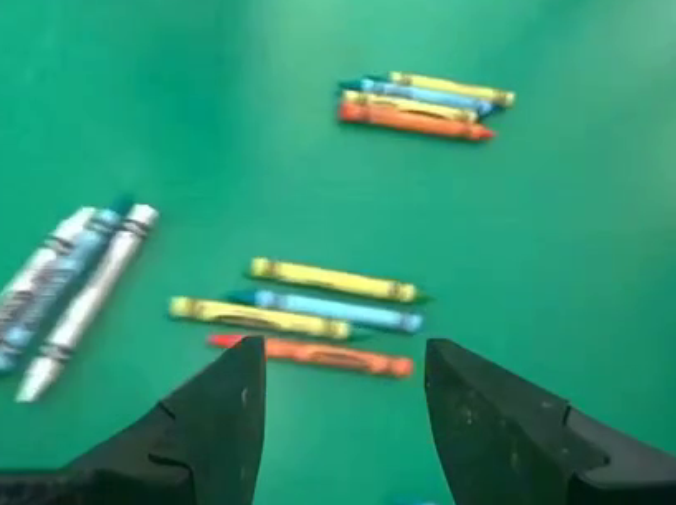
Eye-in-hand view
Were this image turned on its side clockwise, would the gold crayon at (207, 311) be shown below or above the blue crayon at (372, 317)?
Answer:
above
Assuming x increases rightward, does the gold crayon at (207, 311) have a smaller x-coordinate than the image's centre pixel?
Answer:
yes
